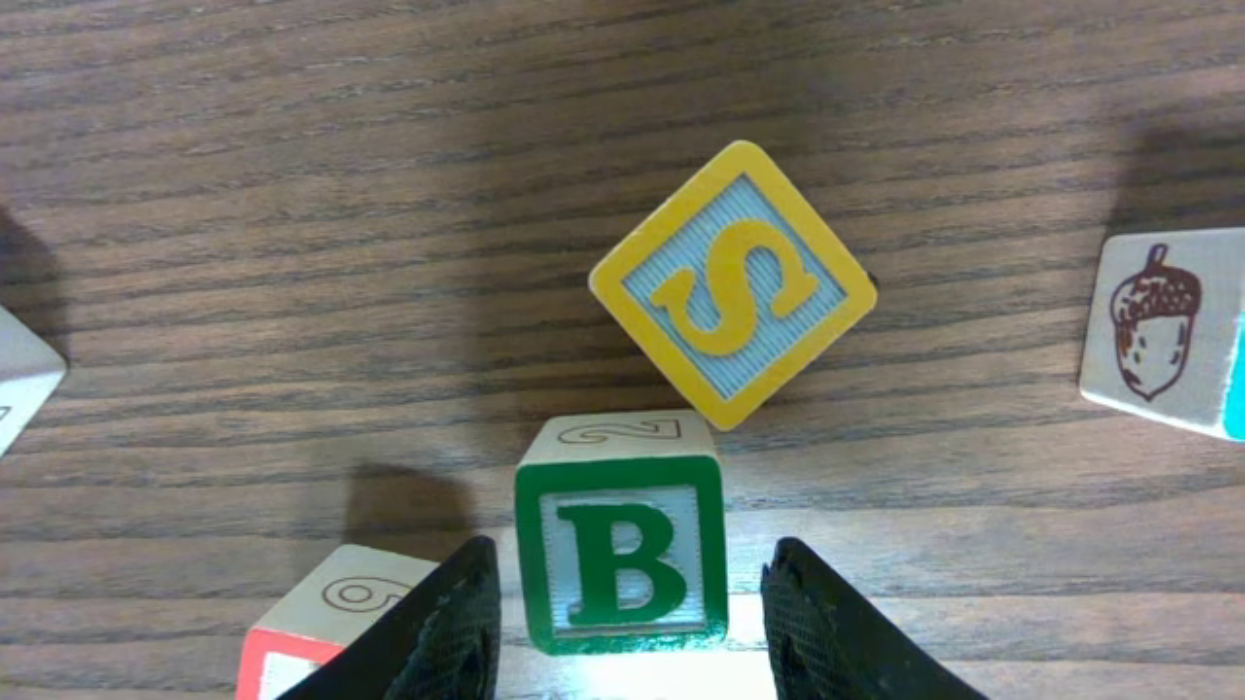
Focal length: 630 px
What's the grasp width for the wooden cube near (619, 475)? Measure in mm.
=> 30 millimeters
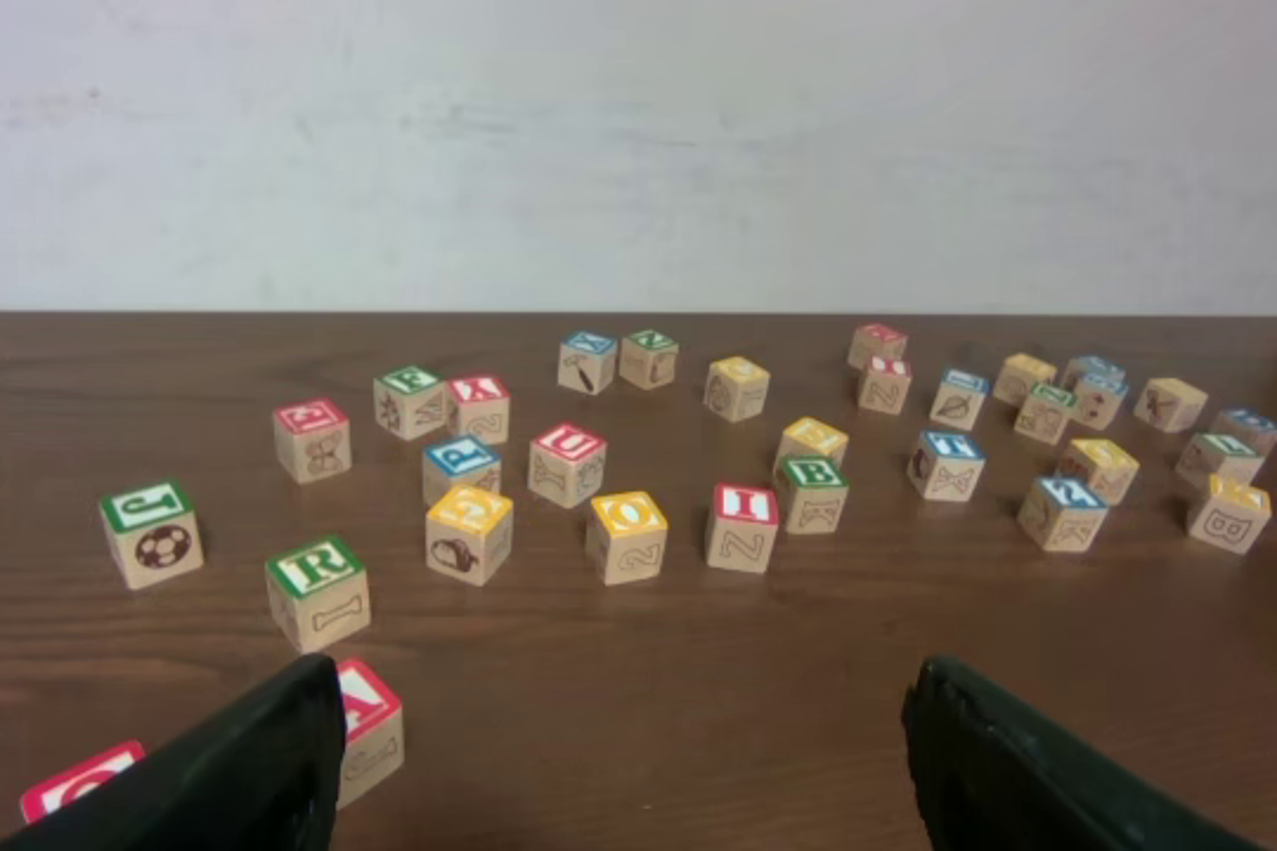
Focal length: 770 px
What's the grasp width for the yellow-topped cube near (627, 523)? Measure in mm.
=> 37 millimeters
